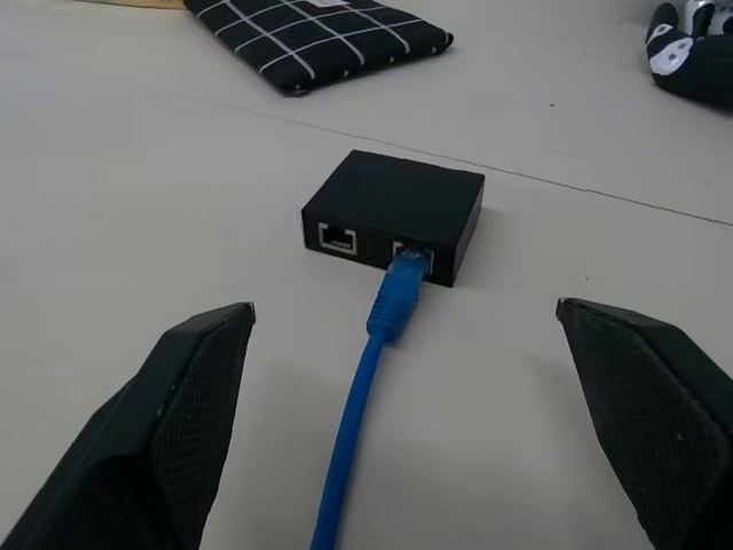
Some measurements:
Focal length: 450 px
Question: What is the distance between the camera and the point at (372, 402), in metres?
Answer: Roughly 0.121m from the viewpoint.

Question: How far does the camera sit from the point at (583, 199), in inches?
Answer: Approximately 7.4in.

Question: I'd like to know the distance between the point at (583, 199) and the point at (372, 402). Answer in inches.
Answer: approx 5.1in

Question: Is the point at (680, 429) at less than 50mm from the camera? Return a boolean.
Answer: False

